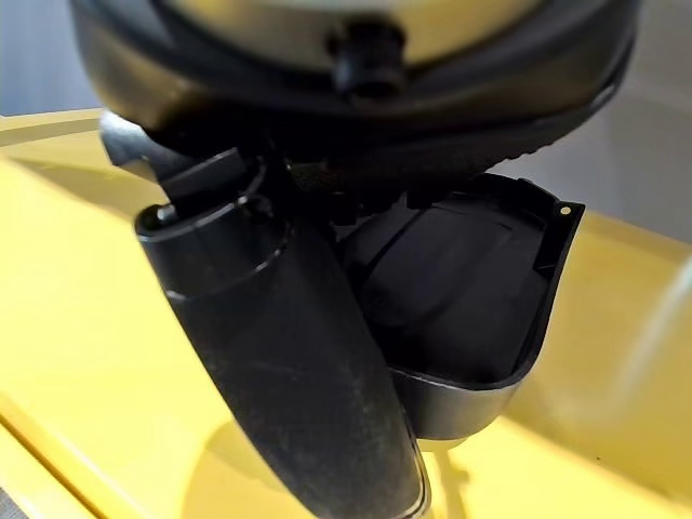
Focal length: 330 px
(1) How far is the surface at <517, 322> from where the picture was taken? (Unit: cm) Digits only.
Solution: 15.8
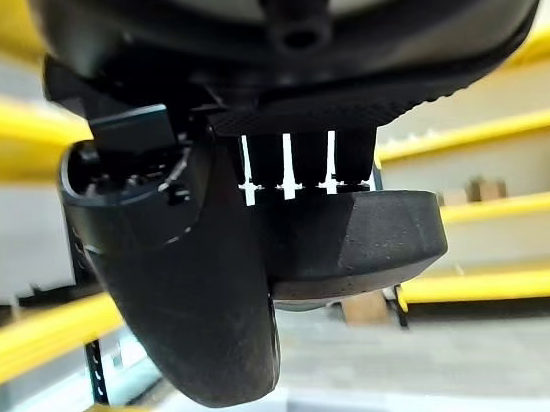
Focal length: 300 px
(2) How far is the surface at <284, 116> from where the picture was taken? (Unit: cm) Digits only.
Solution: 8.0
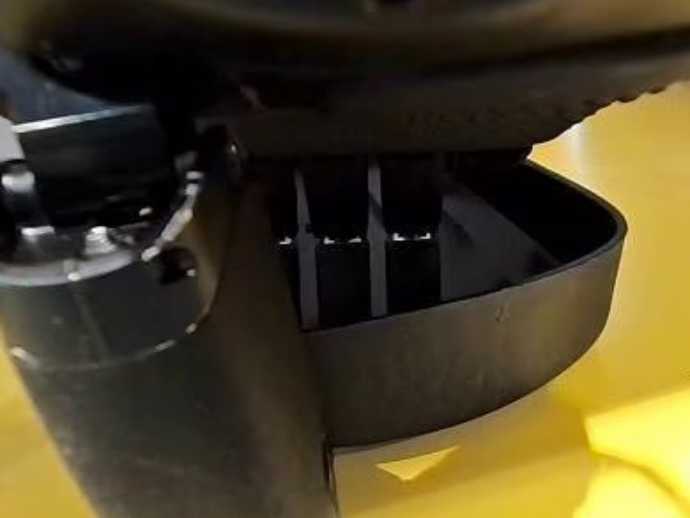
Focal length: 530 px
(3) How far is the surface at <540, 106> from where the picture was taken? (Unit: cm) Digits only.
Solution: 6.8
